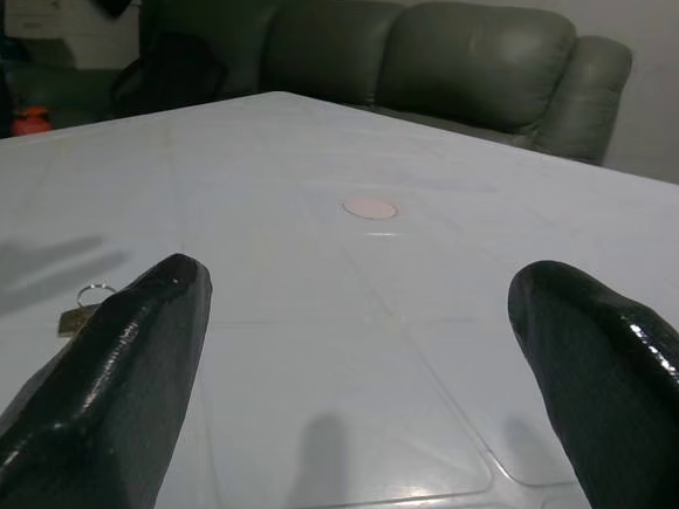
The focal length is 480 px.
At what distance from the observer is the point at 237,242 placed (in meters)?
0.337

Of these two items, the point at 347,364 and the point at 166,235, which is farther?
the point at 166,235

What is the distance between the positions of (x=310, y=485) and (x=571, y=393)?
0.404ft

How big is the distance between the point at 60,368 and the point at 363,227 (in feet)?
1.095

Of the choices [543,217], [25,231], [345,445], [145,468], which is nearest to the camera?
[145,468]

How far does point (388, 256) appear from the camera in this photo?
347 mm

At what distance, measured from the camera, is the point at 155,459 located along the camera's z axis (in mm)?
70

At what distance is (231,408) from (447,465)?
92mm

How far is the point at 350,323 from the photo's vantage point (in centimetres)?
26.7

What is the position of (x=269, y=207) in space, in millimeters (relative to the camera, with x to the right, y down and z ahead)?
(-60, -40, 401)

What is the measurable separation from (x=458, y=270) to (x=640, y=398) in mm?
277

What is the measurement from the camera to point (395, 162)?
575 millimetres

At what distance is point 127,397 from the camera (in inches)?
2.37

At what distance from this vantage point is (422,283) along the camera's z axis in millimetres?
318

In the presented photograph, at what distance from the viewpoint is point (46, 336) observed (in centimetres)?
22.7

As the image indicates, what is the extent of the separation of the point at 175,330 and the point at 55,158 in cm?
45.5

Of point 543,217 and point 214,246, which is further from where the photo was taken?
point 543,217

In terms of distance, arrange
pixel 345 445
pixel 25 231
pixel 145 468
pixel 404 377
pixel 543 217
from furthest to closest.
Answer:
pixel 543 217
pixel 25 231
pixel 404 377
pixel 345 445
pixel 145 468

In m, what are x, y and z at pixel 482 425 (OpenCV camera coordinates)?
(0.063, 0.076, 0.213)

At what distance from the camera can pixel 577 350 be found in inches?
3.13

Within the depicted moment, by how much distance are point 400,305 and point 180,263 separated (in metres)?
0.212

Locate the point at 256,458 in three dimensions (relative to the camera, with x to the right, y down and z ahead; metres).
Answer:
(-0.032, 0.079, 0.182)

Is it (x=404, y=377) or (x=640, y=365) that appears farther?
(x=404, y=377)
